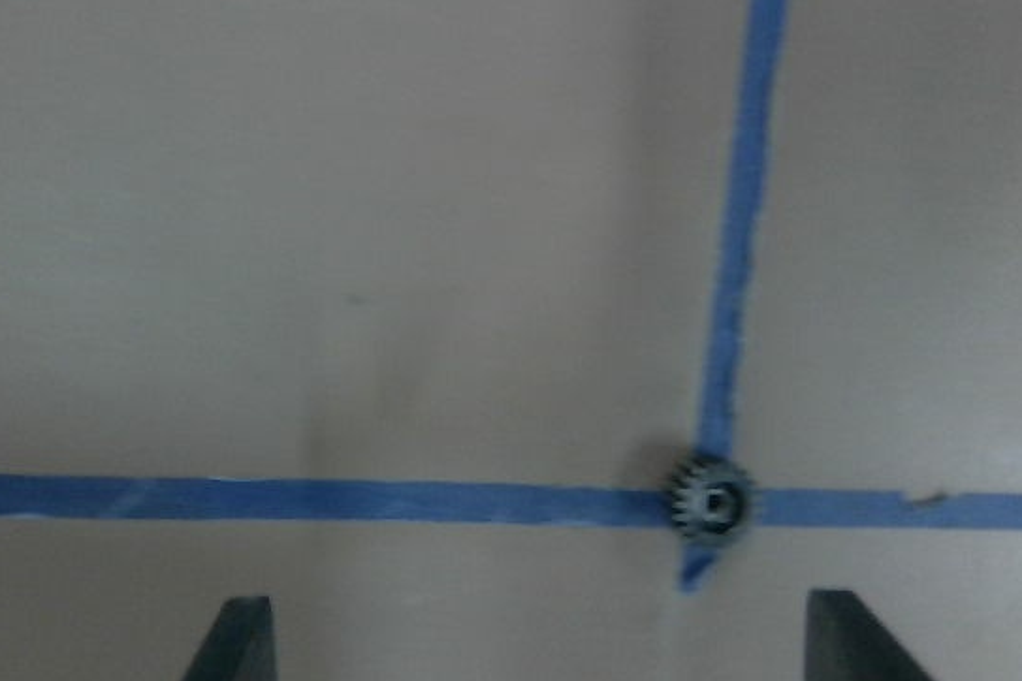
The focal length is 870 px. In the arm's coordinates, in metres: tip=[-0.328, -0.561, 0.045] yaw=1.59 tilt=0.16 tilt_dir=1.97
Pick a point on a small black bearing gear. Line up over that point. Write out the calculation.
Small black bearing gear: at (710, 491)
Spot straight below the gripper: (486, 520)
Offset right in the picture ≈ 0.056 m
Offset up in the picture ≈ 0.005 m
Picture right, in the arm's axes = (cos(yaw), sin(yaw)) = (cos(1.59), sin(1.59)) = (-0.019, 1.000)
Picture up, in the arm's axes = (-sin(yaw), cos(yaw)) = (-1.000, -0.019)
Move = offset right × picture right + offset up × picture up = 0.056 × (-0.019, 1.000) + 0.005 × (-1.000, -0.019) = (-0.006, 0.056) m
Target = tip + move = (-0.328, -0.561) + (-0.006, 0.056) = (-0.334, -0.505) m
Distance to move = √((-0.006)² + 0.056²) = 0.056 m
Lined up already (within 0.02 m)? 0.056 ≥ 0.02, so no
